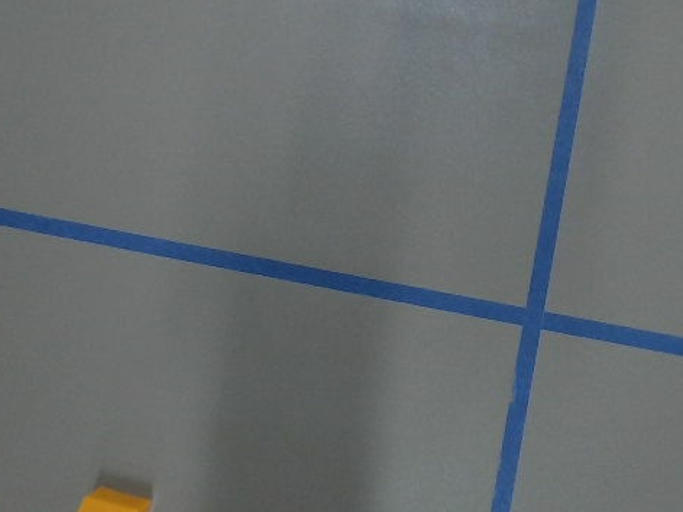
Is the gap between the camera and the point at 235,116 smaller than 0.71 m?
Yes.
Not the pixel distance, the real one: how far is the point at 2,128 from the point at 366,438? Roughly is fine. Tell me briefly.
Estimated: 0.28 m.
Please tell me the depth of the point at 489,498 as seen from the camera. Roughly is fine. Tell me briefly.
0.36 m, roughly.
Given 0.2 m, is the point at 578,106 nearer the camera than that?
No.
Taking 0.2 m as the threshold, is the point at 433,276 beyond it from the camera?
Yes.
